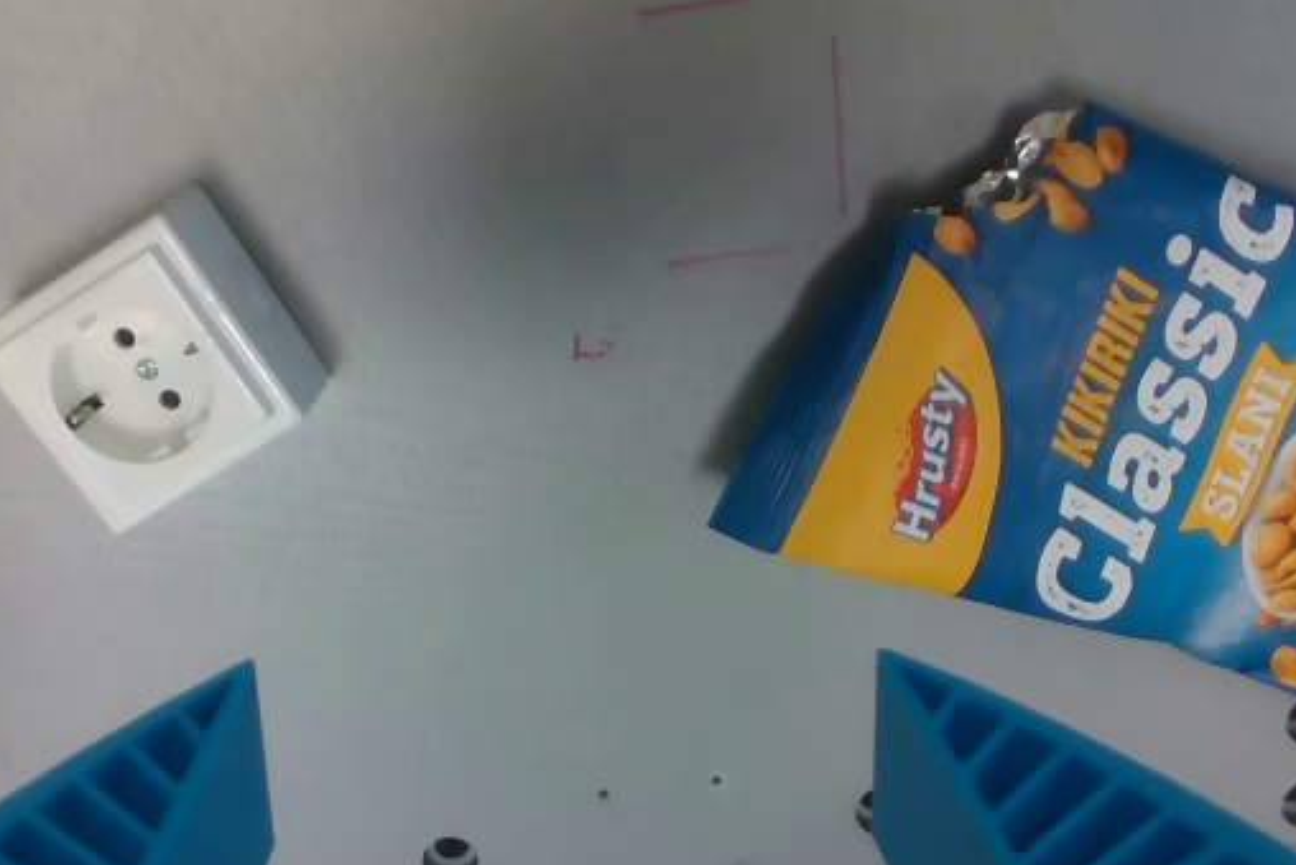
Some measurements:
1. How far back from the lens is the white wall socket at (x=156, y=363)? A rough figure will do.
Close to 0.39 m.
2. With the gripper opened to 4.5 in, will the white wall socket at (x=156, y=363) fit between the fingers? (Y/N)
Y
